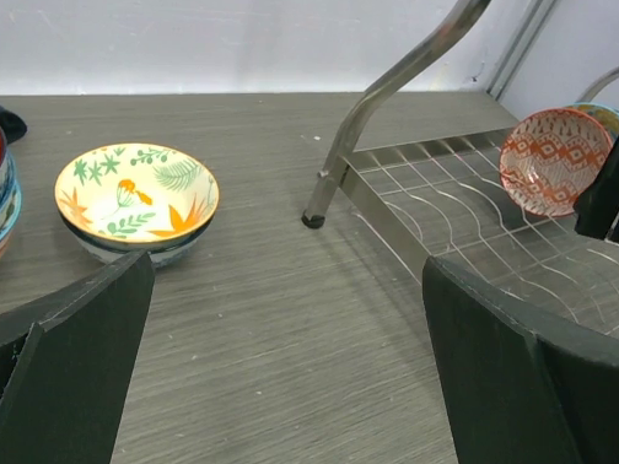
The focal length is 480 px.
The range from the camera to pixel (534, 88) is 83.1 centimetres.
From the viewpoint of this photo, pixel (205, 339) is 36.8 centimetres away.
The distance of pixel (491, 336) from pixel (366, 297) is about 34.0 centimetres.
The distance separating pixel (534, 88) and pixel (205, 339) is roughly 73.7 centimetres.
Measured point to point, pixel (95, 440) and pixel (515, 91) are 91.5 centimetres apart.
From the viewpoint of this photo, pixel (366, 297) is 44.0 centimetres away.
